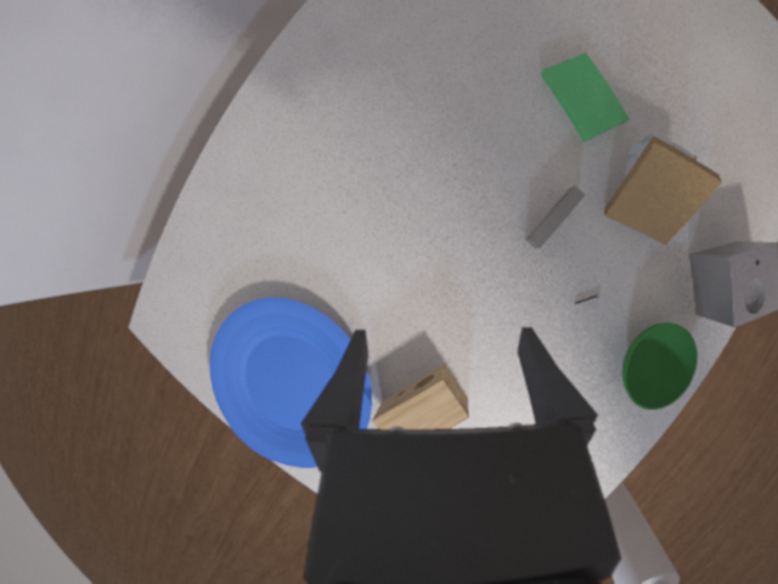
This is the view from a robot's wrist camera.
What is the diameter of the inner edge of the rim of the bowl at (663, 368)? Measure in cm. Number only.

7.9

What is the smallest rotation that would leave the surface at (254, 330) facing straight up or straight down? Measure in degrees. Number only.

22

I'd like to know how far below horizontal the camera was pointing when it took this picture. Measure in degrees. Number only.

77

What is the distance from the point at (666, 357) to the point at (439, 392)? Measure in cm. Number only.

23.0

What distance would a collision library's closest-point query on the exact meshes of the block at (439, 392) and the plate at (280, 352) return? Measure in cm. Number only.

0.6

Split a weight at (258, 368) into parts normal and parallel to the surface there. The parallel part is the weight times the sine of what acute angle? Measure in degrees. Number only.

0

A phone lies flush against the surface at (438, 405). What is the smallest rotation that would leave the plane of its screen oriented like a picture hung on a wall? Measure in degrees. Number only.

90

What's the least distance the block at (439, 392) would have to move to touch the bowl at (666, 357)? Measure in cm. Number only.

14.2

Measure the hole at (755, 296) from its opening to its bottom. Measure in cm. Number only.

0.9

